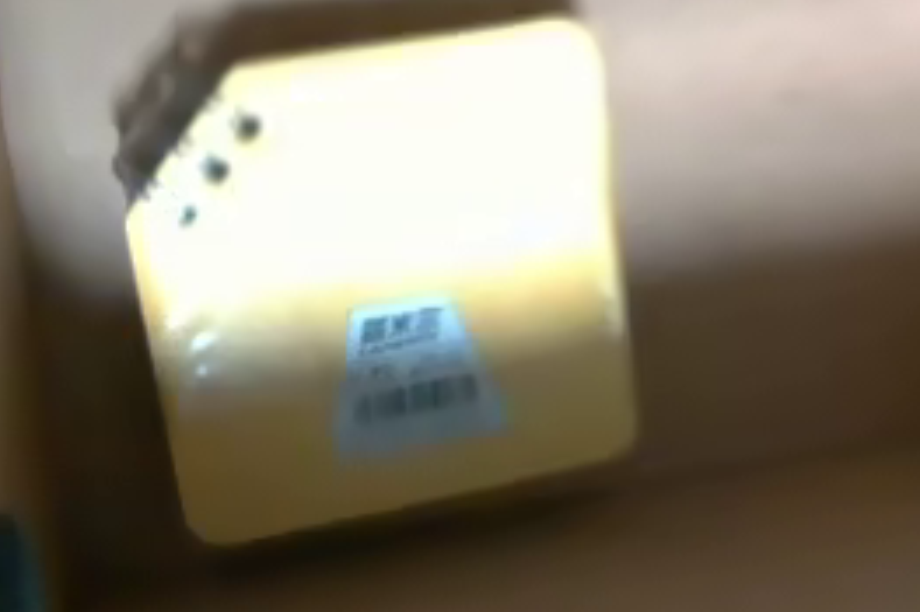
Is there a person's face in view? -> No, there isn't
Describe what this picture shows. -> A blurry close-up of a shiny yellow, roughly square object with one cut-off corner, three dark dots near that corner and a barcode sticker, against a brownish background.
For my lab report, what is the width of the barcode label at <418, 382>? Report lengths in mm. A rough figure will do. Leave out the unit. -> 24
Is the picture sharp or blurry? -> Blurry, with an overexposed area
